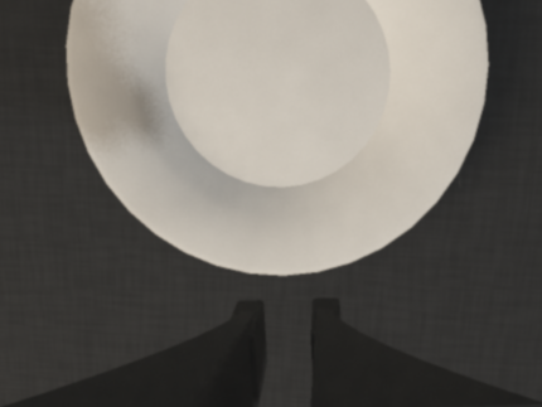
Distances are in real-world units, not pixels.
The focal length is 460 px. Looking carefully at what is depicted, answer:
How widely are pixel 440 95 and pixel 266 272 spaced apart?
0.361ft

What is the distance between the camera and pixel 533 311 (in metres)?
0.216

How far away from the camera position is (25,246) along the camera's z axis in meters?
0.246

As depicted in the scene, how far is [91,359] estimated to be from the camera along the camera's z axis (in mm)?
255

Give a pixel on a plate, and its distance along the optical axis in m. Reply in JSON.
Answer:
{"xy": [277, 67], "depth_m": 0.206}

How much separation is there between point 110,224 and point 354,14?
15.3cm

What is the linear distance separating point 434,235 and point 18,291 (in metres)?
0.211

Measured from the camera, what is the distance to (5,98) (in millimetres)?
231

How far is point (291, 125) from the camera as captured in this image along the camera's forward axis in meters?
0.210

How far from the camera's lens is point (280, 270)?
213 millimetres

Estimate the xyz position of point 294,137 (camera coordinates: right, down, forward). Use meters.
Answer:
(0.011, -0.030, 0.211)

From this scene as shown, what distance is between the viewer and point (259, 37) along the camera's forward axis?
204 mm

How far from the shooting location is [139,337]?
0.248 metres

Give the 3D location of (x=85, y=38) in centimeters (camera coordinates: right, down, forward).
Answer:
(-7.9, -7.1, 20.5)

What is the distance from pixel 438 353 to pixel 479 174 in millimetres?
92
